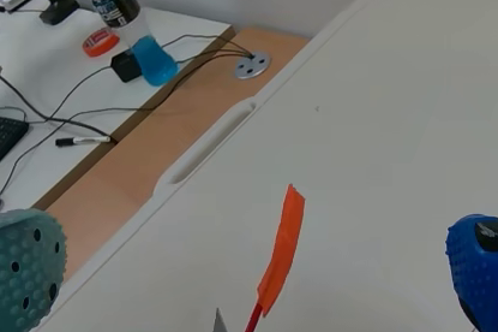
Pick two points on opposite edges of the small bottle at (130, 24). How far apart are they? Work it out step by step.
Real size ≈ 5.6 cm
Opposite edges: (117, 33), (143, 16)
Size in the image = √((143 − 117)² + (33 − 16)²) = 31 px
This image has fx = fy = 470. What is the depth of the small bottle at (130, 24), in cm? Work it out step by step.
Depth = focal length × real size ÷ size in the image = 470 × 5.6 ÷ 31 = 84.9 cm
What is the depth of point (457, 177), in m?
0.312
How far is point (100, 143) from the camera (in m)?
0.856
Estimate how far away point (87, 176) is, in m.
0.832
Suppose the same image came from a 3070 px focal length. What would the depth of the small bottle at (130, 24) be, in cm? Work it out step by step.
Depth = focal length × real size ÷ size in the image = 3070 × 5.6 ÷ 31 = 554.6 cm
